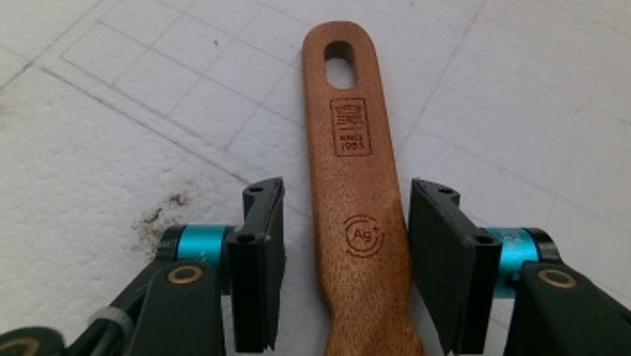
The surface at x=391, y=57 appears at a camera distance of 14.0 cm.
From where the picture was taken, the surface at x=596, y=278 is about 10.9 cm away.
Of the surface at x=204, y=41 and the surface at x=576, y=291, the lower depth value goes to the surface at x=576, y=291.
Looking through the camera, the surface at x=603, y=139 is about 12.9 cm away.
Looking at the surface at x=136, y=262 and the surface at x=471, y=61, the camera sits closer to the surface at x=136, y=262.
